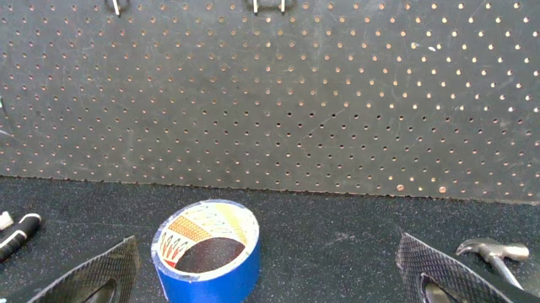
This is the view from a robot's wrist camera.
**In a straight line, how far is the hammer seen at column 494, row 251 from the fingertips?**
Roughly 269 mm.

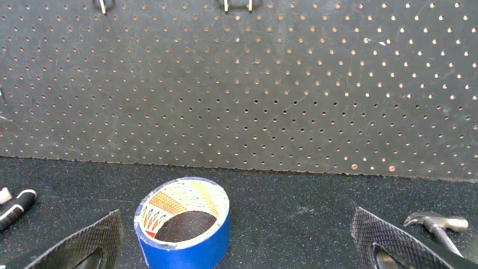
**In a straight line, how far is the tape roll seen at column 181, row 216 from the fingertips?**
Roughly 212 mm.

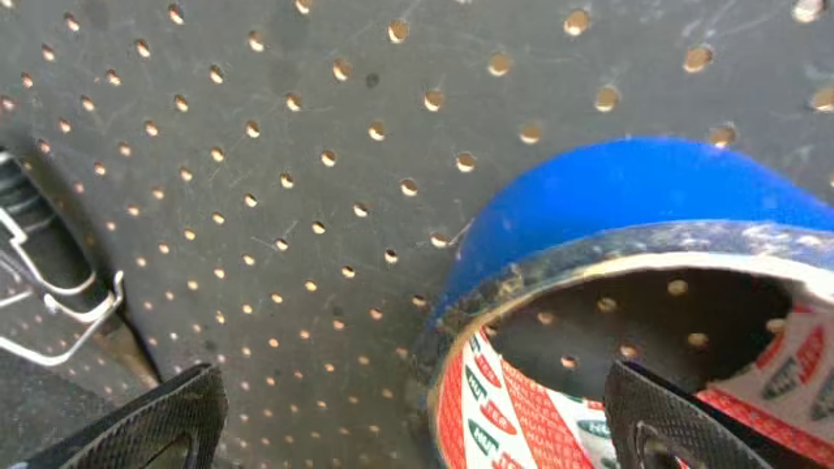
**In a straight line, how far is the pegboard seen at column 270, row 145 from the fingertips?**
Roughly 81 mm.

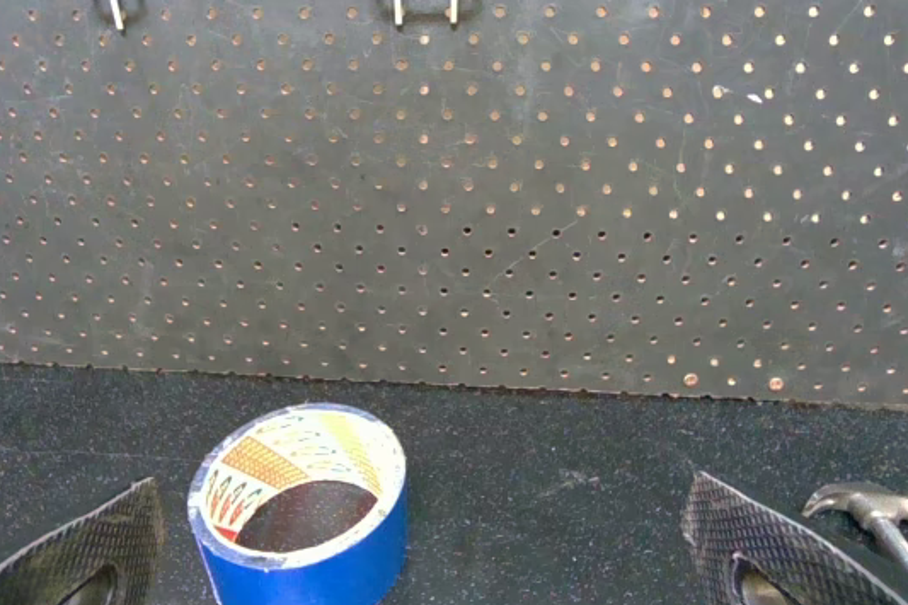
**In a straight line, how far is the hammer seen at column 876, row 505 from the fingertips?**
Roughly 269 mm.

